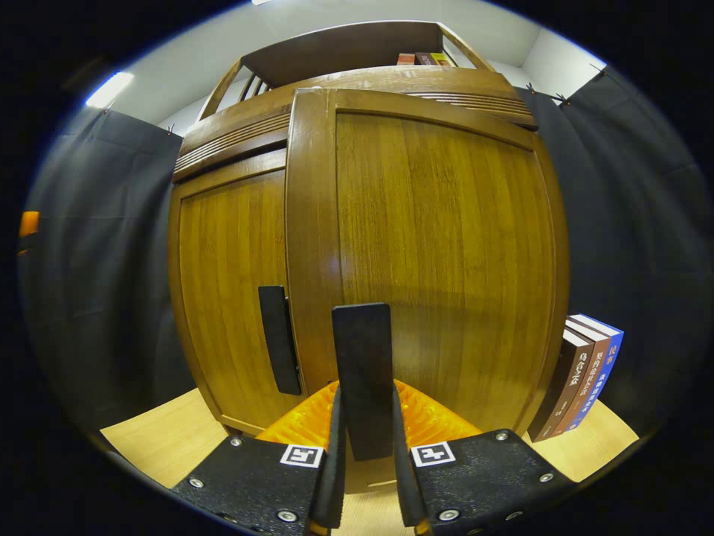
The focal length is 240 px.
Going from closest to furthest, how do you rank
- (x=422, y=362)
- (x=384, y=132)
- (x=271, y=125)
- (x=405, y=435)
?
(x=405, y=435) < (x=384, y=132) < (x=422, y=362) < (x=271, y=125)

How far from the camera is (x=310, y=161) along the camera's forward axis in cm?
16.3

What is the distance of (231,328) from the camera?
0.997ft

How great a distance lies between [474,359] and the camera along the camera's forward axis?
0.665ft

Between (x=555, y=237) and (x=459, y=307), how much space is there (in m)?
0.149

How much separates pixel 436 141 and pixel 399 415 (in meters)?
0.234

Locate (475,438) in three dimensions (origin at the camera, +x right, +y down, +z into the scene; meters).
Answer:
(0.044, 0.072, 0.059)

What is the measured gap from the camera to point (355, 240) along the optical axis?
0.181m

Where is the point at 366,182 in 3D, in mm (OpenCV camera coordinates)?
(7, -76, 178)

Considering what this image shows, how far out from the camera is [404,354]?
7.69 inches

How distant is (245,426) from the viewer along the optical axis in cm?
33.4

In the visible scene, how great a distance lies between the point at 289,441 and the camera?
0.233 ft

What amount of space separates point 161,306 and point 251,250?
0.909 metres

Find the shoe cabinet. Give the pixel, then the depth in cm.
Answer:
(231,283), 29.6 cm

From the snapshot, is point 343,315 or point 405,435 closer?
point 405,435

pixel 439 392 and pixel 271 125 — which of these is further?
pixel 271 125

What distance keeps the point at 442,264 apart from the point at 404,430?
149 mm

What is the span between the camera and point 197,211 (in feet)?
0.972
